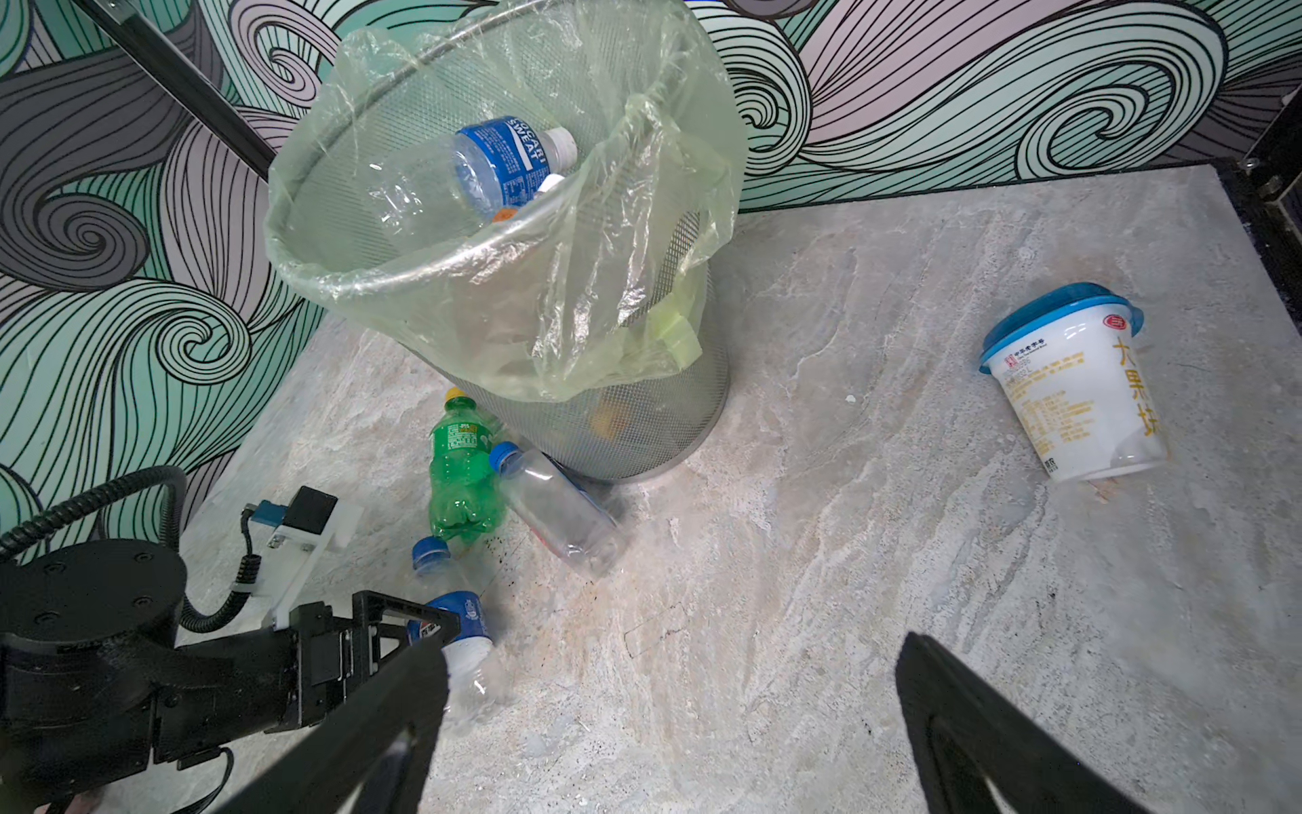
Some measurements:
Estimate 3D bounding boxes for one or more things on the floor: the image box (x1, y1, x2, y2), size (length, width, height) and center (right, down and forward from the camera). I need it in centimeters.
- white paper cup: [981, 284, 1168, 482]; [10.6, 8.0, 9.5]; [28.9, -0.5, 31.1] cm

